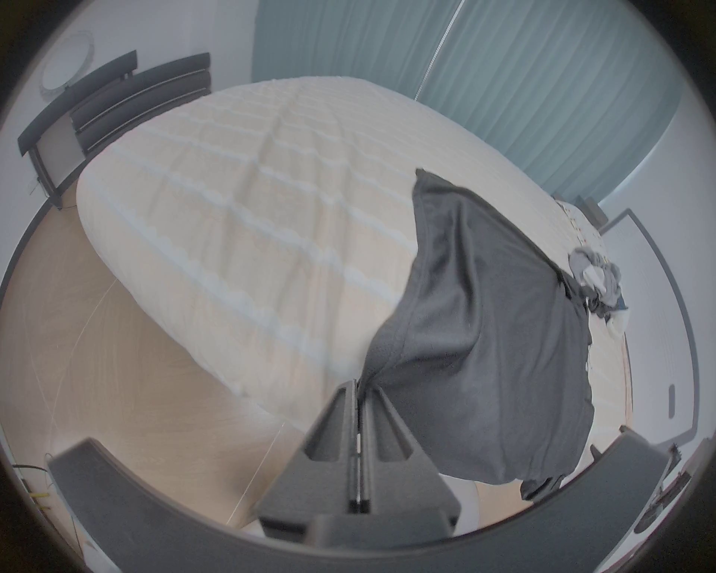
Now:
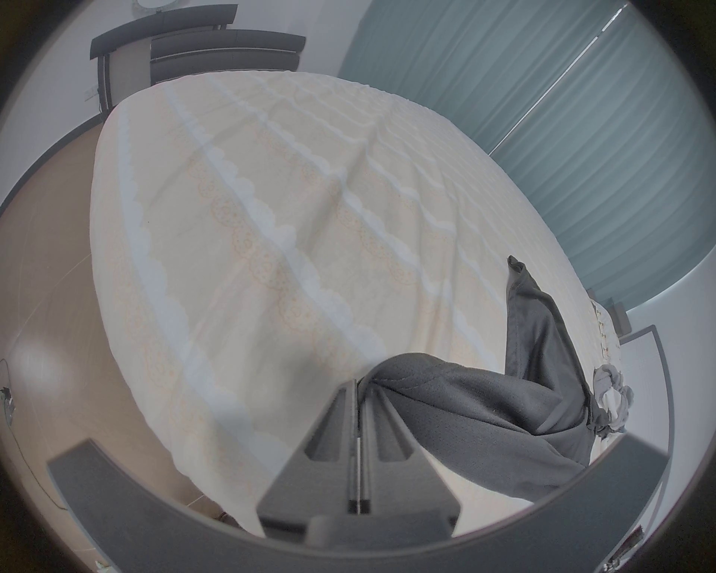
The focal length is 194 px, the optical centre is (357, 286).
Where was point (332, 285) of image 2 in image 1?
[260, 214]
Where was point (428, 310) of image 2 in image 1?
[327, 212]
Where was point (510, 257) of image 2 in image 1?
[417, 169]
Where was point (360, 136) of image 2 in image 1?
[267, 128]
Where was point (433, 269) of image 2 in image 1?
[330, 190]
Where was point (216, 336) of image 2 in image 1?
[204, 254]
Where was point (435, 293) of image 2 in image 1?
[332, 202]
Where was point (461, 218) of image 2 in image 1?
[360, 155]
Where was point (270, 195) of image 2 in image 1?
[215, 184]
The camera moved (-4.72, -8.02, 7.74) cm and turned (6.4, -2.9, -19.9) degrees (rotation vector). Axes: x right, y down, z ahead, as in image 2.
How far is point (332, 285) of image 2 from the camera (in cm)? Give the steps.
Match in image 1: (260, 214)
Lens distortion: too large to triangulate
Estimated depth ≈ 11.3 cm
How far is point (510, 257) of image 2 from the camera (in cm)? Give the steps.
Match in image 1: (417, 169)
Lens distortion: too large to triangulate
Estimated depth ≈ 23.7 cm
